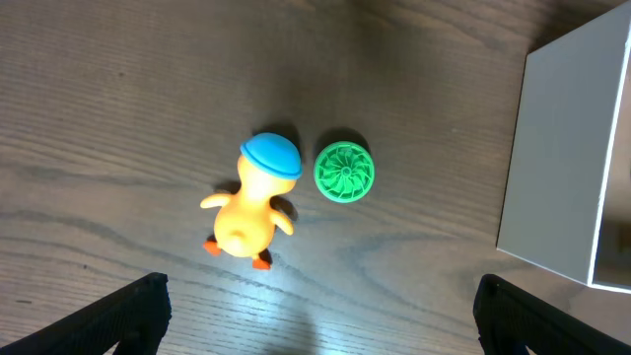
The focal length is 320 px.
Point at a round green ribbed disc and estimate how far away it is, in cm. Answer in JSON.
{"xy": [345, 167], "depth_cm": 26.8}
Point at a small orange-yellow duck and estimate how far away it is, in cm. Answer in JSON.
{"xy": [248, 220], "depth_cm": 25.3}
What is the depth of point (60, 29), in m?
0.28
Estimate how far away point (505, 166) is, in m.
0.30
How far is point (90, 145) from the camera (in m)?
0.29
